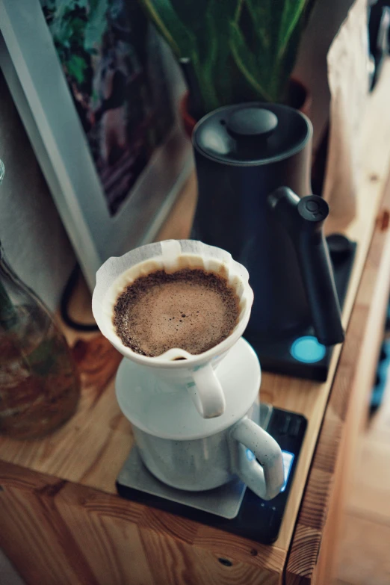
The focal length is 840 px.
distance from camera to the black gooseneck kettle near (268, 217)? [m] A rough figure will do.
0.69m from the camera.
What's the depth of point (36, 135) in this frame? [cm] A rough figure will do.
I'd say 71cm.
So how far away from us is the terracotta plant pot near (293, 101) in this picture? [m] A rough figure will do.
0.86m.
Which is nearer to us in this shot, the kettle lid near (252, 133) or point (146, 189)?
That's the kettle lid near (252, 133).
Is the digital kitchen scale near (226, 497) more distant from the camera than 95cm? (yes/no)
No
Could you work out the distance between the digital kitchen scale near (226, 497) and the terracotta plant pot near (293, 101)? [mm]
approx 411mm
